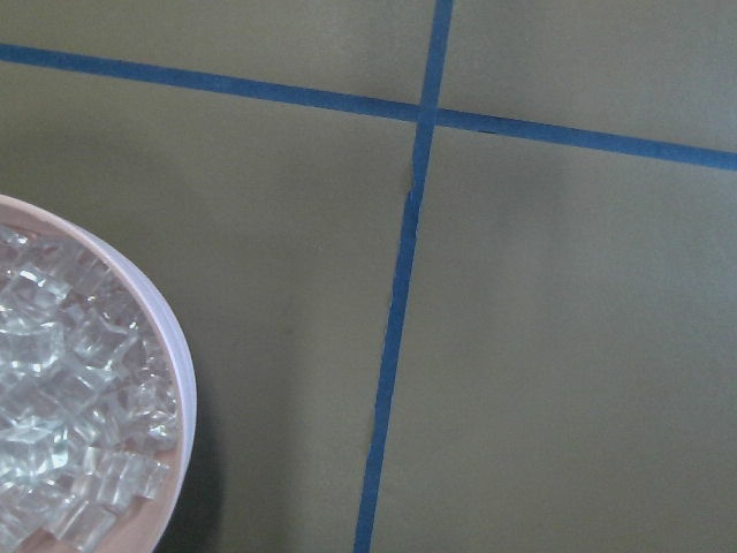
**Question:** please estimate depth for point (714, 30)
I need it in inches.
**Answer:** Roughly 12.1 in from the viewpoint.

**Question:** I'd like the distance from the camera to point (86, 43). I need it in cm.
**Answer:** Point (86, 43) sits about 31.0 cm away.

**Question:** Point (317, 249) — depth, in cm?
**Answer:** 31.6 cm from the camera.

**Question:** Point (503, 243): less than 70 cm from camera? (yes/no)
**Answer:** Yes.

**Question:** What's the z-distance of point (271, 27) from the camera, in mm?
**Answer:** It's 308 mm away.

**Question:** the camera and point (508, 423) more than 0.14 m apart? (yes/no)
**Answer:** Yes.

